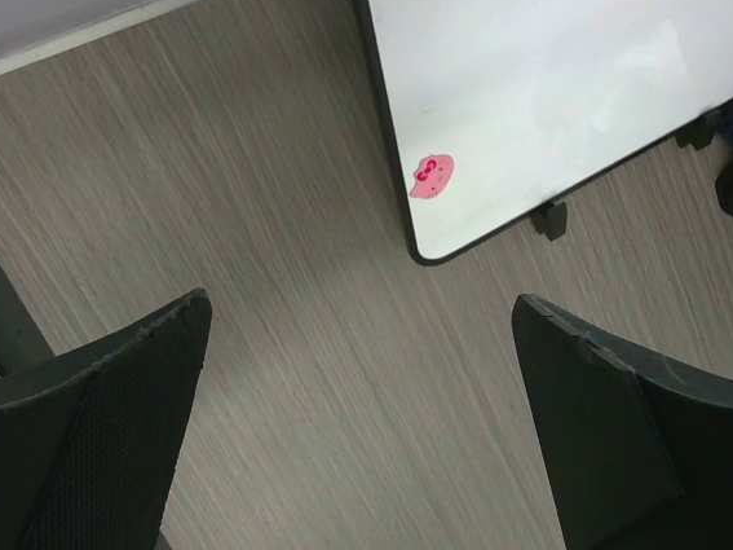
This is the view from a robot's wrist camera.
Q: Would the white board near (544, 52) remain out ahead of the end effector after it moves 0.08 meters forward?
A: Yes
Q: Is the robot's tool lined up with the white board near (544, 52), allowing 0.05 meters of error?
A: No
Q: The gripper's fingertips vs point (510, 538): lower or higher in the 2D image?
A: Higher
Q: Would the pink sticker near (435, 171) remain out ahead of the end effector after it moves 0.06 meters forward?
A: Yes
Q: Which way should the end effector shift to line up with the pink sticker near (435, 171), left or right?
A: Right
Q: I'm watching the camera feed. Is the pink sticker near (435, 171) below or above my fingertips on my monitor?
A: Above
